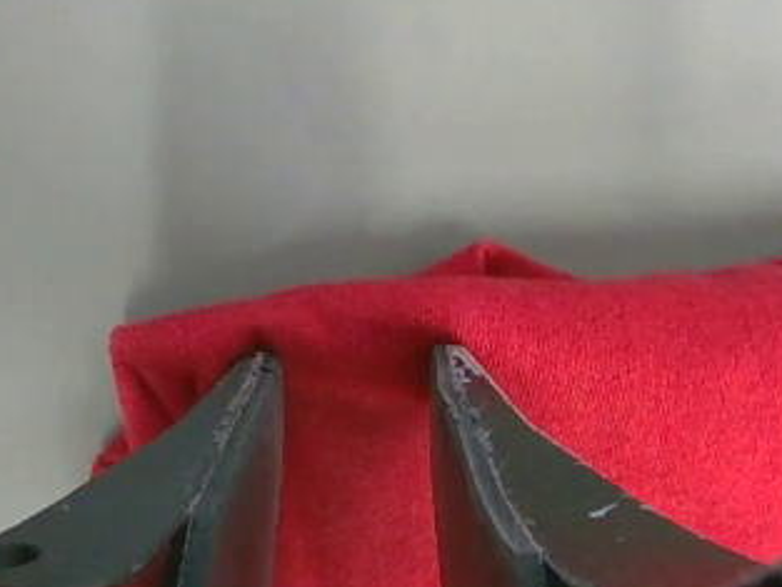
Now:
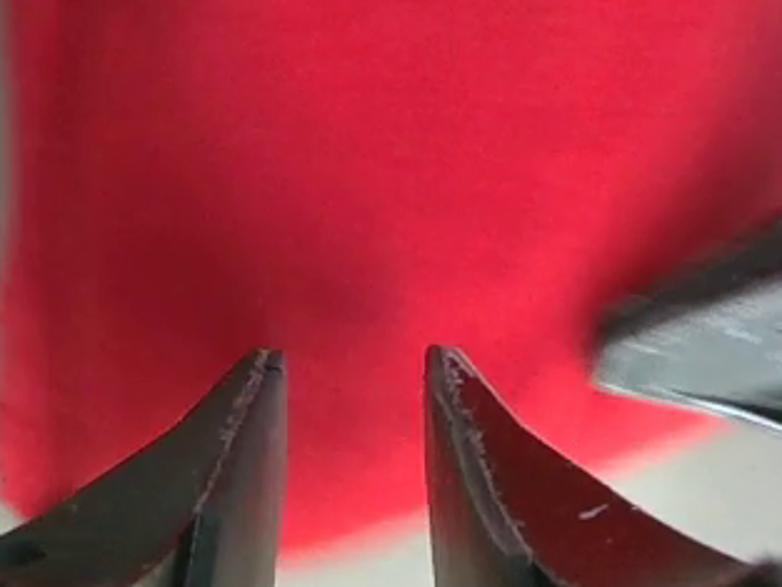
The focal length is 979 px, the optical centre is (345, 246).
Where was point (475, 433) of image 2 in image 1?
on the gripper
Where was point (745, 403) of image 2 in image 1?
out of view
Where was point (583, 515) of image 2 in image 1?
on the gripper
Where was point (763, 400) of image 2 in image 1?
out of view
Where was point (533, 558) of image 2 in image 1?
on the gripper
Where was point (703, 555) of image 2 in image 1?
on the gripper
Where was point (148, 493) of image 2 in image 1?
on the gripper
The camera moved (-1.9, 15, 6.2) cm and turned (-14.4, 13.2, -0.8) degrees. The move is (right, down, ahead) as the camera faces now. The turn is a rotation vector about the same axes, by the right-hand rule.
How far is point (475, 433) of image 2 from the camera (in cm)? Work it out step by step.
In image 1: it moves with the camera, so can't triangulate
Depth ≈ 10.6 cm
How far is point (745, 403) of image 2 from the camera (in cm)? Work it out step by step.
In image 1: out of view, so can't triangulate
Depth ≈ 19.4 cm
